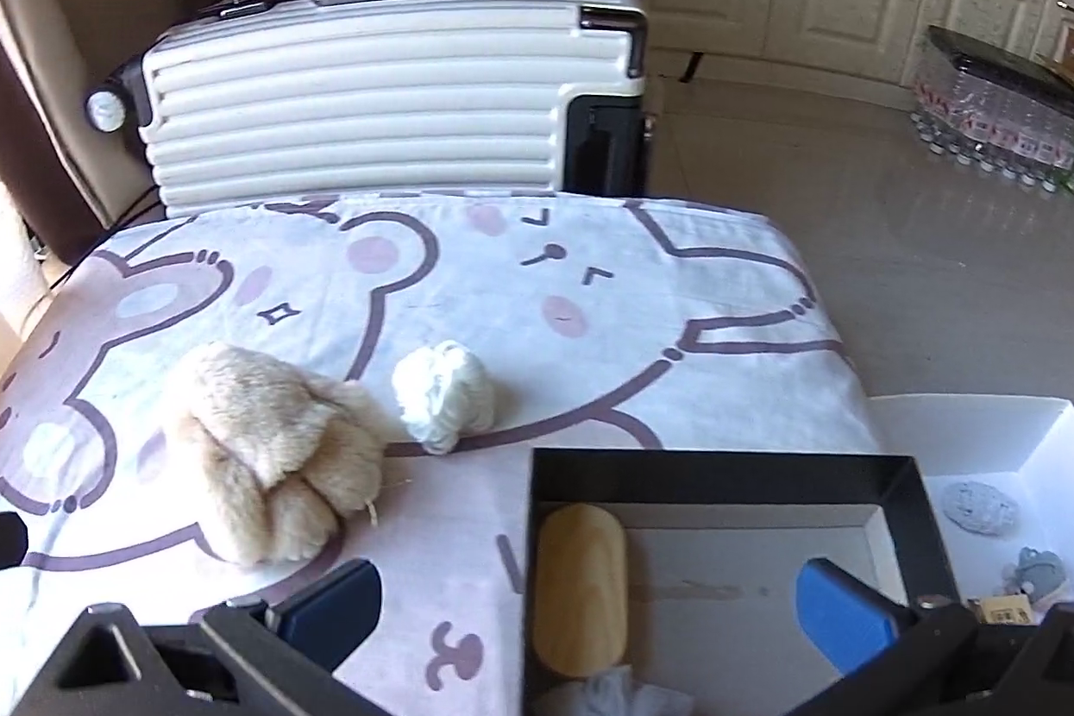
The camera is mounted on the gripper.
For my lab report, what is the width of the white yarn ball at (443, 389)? approx. 5.2cm
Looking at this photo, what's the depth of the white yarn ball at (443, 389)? approx. 32.9cm
